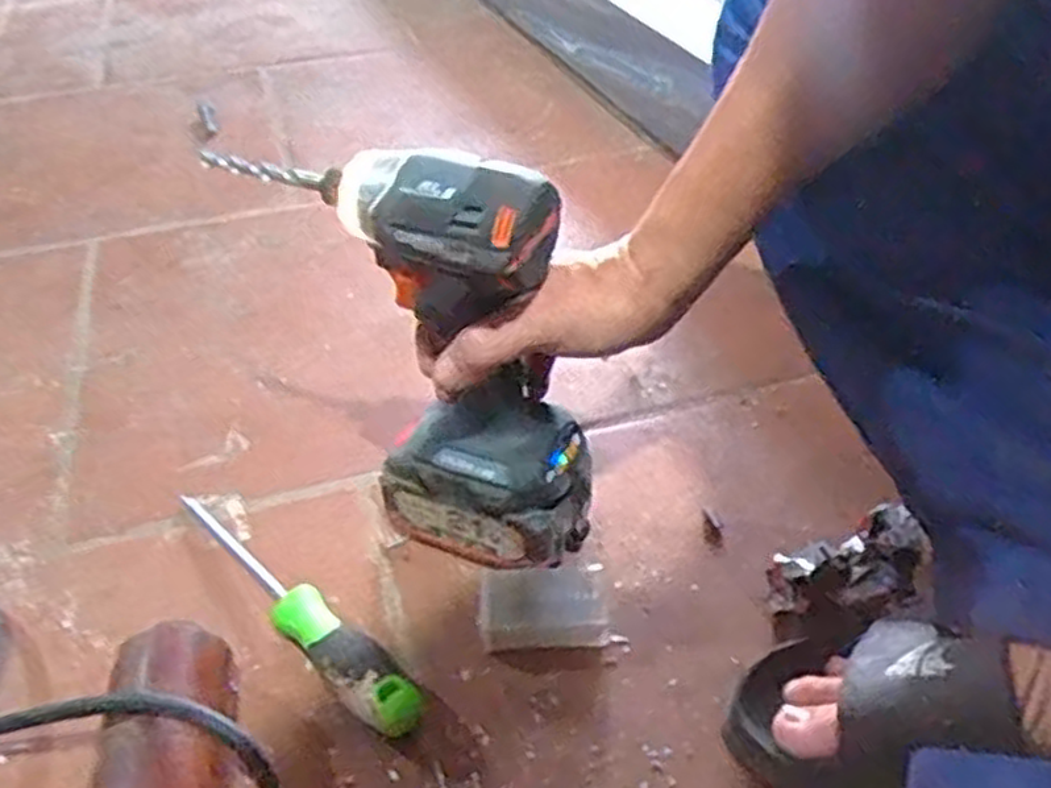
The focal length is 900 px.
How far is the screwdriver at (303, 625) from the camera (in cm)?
51.2
